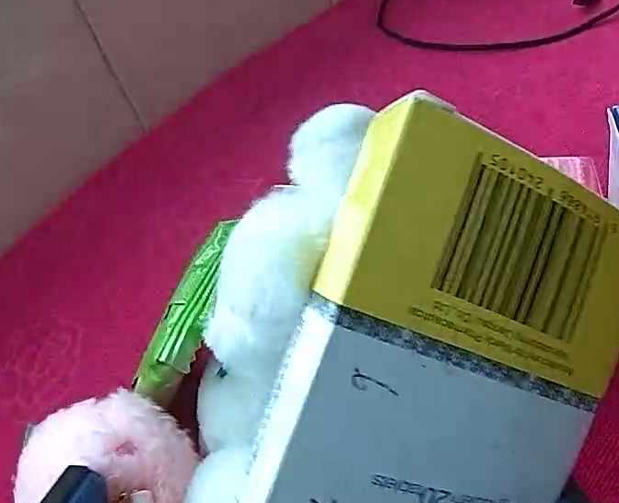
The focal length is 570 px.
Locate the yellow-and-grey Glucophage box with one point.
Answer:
[407,411]

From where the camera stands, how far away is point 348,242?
3.42 inches

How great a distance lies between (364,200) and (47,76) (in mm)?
301

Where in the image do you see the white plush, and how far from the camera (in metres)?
(269, 282), 0.096 metres

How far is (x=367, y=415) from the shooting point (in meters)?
0.08

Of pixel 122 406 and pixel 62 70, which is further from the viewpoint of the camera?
pixel 62 70

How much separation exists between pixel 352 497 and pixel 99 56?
332mm

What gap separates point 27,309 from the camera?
0.27 metres

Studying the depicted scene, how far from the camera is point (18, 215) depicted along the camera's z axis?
327 mm

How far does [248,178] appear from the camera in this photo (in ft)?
0.95

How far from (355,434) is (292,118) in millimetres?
261

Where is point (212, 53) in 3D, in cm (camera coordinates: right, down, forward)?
(-6.9, -14.4, 39.1)

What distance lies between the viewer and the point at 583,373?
0.09 meters

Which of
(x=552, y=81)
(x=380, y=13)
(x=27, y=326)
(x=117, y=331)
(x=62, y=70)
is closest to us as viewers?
(x=117, y=331)

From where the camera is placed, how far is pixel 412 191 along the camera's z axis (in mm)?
82

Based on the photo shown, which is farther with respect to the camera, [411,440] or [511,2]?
[511,2]

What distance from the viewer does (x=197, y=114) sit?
1.200ft

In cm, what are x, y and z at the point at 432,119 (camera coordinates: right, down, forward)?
(1.8, -2.0, 8.2)
